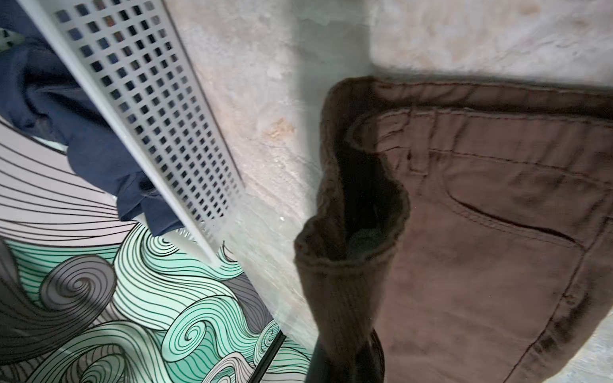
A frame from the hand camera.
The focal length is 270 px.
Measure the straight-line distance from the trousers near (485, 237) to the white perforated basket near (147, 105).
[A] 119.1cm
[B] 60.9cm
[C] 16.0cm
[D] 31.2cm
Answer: [D] 31.2cm
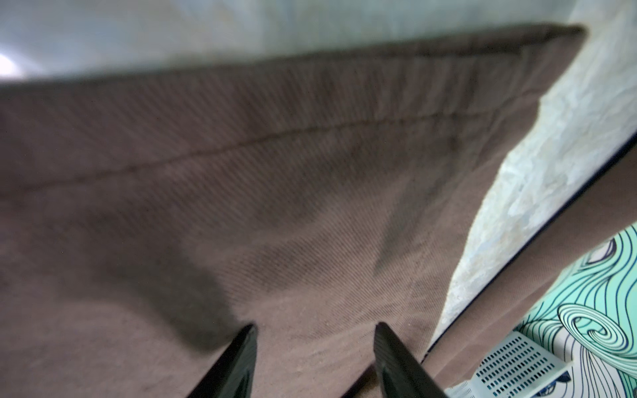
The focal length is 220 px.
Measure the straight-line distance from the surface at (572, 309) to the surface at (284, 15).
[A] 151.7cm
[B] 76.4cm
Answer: [B] 76.4cm
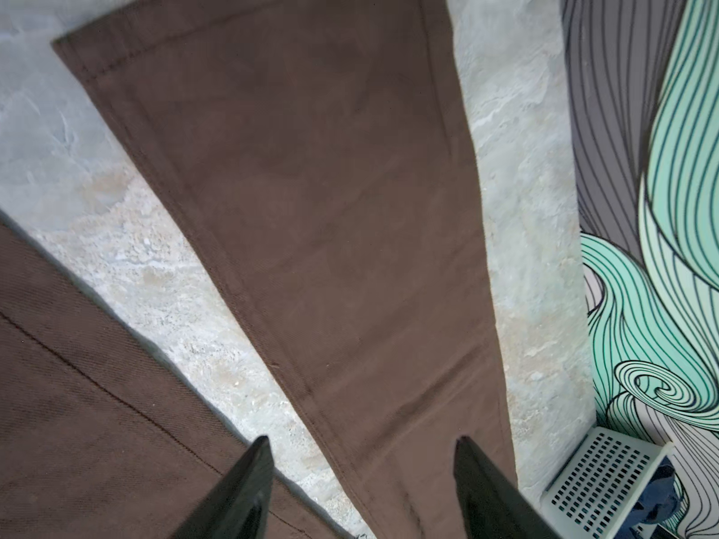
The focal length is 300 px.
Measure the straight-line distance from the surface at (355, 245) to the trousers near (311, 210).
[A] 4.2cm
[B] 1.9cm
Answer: [A] 4.2cm
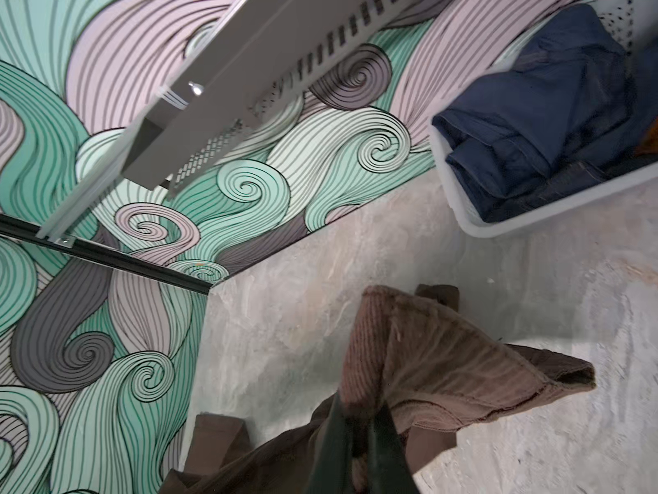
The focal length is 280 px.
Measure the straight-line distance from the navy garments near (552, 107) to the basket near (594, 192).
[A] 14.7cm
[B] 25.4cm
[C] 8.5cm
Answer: [A] 14.7cm
